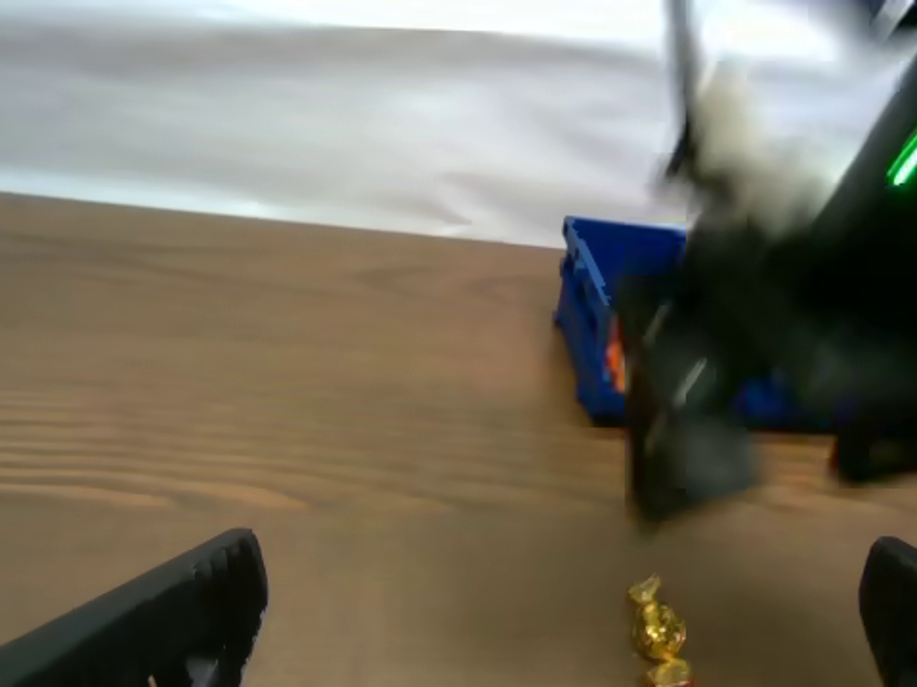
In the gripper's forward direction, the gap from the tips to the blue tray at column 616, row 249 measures 0.40 metres.
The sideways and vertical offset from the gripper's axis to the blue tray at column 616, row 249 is 0.03 metres right and 0.08 metres down.
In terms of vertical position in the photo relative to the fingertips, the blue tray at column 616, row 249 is further up.
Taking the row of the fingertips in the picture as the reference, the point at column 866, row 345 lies above it.
